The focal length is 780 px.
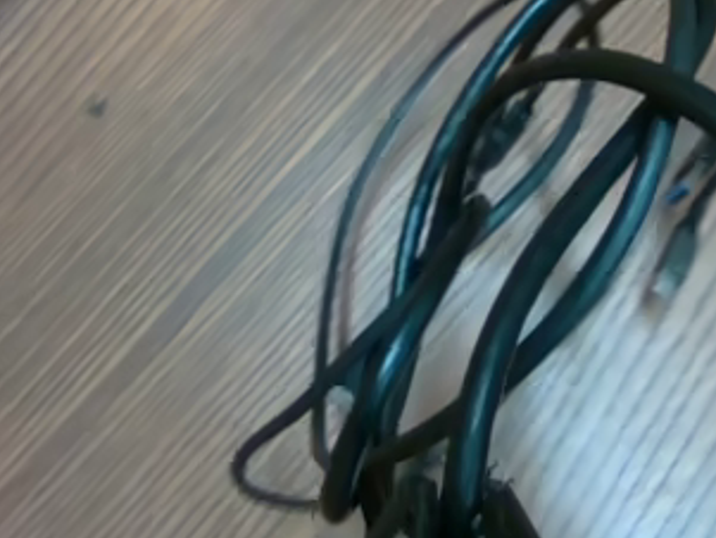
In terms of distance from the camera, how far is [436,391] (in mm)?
288

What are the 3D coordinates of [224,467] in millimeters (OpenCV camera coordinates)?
(-48, 73, 297)

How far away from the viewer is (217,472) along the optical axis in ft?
0.976

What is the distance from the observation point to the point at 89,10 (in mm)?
359

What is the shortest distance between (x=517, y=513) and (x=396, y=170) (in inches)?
9.45

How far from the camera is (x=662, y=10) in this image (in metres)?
0.304

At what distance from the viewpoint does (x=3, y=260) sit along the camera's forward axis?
33.6 cm

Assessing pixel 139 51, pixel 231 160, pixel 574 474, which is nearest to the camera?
pixel 574 474

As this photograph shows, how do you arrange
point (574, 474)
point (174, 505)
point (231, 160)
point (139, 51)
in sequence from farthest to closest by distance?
1. point (139, 51)
2. point (231, 160)
3. point (174, 505)
4. point (574, 474)

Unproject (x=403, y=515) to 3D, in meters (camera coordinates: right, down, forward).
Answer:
(0.005, 0.026, 0.082)

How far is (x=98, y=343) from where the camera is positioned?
1.046 feet

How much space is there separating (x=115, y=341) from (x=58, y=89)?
11.6cm

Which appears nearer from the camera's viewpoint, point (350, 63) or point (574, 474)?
point (574, 474)

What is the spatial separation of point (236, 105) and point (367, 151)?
0.061 meters

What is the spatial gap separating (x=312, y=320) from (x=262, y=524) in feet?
0.250

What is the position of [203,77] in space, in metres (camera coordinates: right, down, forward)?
(-0.065, -0.082, 0.340)

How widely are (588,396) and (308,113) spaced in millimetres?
161

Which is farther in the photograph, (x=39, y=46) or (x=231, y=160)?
(x=39, y=46)

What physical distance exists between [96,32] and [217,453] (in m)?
0.192

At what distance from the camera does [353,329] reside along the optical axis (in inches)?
11.83

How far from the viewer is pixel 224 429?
0.301 meters

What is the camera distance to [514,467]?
0.904 feet

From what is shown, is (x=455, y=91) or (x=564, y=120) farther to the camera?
(x=455, y=91)
